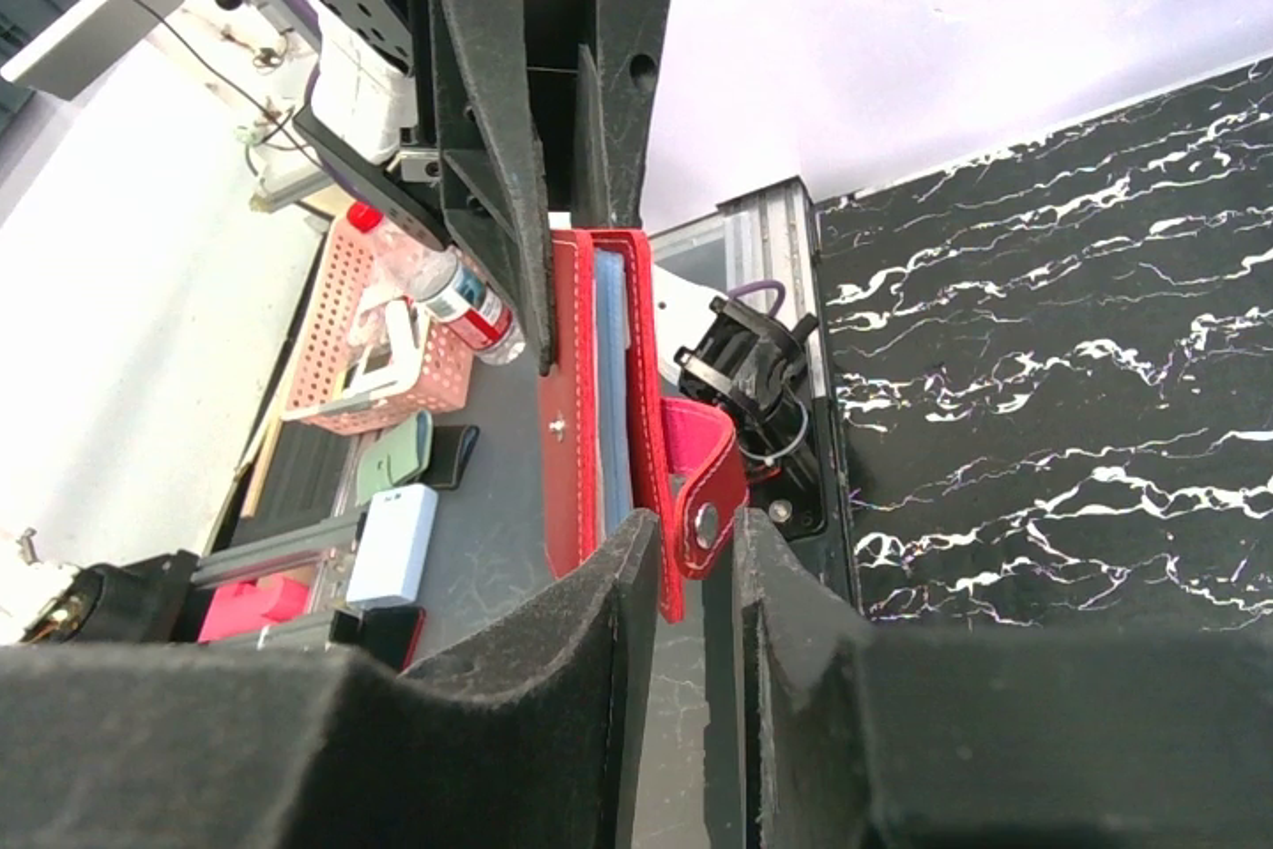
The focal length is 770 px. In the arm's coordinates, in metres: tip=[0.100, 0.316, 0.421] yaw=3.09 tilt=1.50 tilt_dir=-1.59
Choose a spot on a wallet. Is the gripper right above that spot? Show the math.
Wallet: pixel (683, 437)
Going straight down, the gripper lands at: (997, 820)
Gap right in the image ≈ -0.015 m
Gap up in the image ≈ 0.040 m
Image right, in the arm's axes = (cos(yaw), sin(yaw)) = (cos(3.09), sin(3.09)) = (-0.999, 0.052)
Image up, in the arm's axes = (-sin(yaw), cos(yaw)) = (-0.052, -0.999)
Move = gap right × image right + gap up × image up = -0.015 × (-0.999, 0.052) + 0.040 × (-0.052, -0.999) = (0.013, -0.041) m
New position = tip + move = (0.100, 0.316) + (0.013, -0.041) = (0.113, 0.275) m
Length of the move = √(0.013² + (-0.041)²) = 0.043 m
Lined up (within 0.02 m)? 0.043 ≥ 0.02, so no
